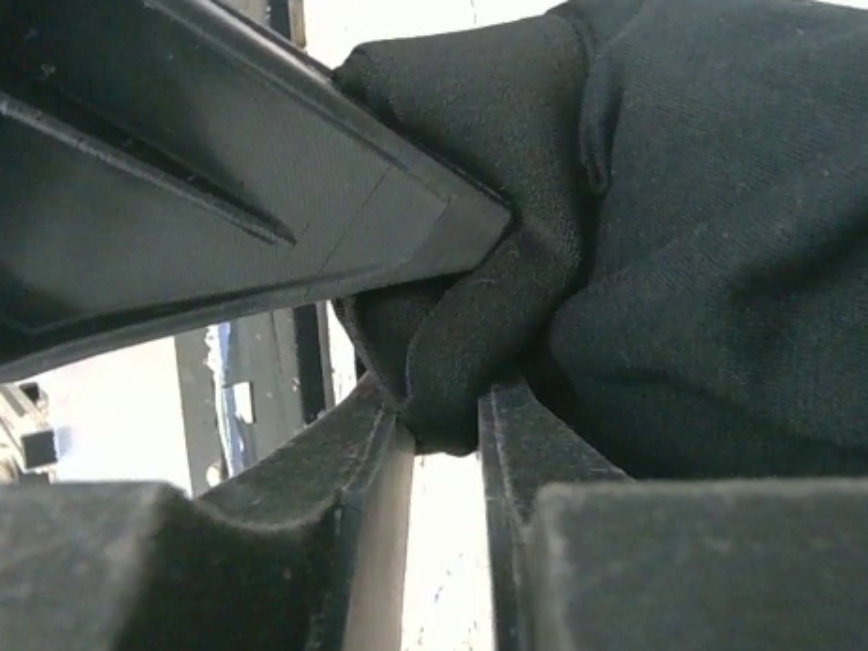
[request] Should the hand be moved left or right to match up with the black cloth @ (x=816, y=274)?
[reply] right
